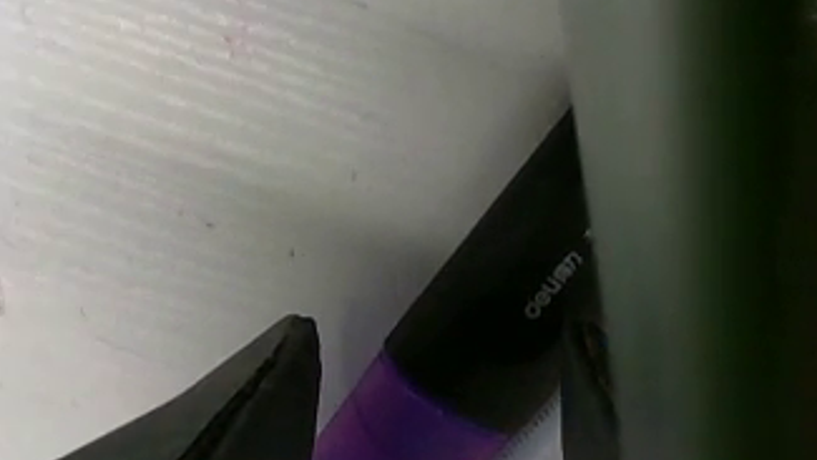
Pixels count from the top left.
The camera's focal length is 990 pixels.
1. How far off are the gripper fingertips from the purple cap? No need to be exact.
3 centimeters
